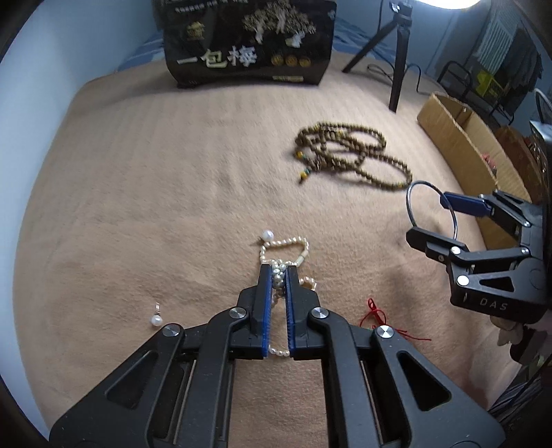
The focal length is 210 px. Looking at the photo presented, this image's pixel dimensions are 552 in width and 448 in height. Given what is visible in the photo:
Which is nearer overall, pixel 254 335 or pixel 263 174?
pixel 254 335

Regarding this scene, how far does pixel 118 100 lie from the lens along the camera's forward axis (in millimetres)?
238

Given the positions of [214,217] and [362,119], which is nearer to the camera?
[214,217]

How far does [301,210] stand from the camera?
0.584 feet

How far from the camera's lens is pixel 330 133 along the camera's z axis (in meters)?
0.216

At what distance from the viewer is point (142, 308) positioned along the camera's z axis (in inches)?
5.02

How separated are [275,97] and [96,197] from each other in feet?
0.817

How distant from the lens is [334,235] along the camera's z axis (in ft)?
0.558

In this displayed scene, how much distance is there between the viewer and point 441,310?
0.144 metres

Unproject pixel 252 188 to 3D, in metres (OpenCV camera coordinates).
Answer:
(-0.021, -0.025, 0.183)

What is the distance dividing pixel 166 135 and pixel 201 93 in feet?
0.306

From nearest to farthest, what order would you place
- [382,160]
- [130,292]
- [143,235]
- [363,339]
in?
[363,339]
[130,292]
[143,235]
[382,160]

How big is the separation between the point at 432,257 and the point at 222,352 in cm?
14.8

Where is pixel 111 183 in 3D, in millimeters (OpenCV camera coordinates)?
(-172, -35, 171)

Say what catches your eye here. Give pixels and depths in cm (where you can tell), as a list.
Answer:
- bangle (419, 184)
- tan blanket (138, 207): 16.4 cm
- pearl necklace (286, 243)
- loose pearl earring (156, 319): 12.5 cm
- red cord charm (376, 314)

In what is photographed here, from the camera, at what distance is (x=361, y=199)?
18.9 centimetres

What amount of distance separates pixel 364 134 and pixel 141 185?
25.7cm

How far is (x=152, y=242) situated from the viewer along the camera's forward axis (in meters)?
0.152
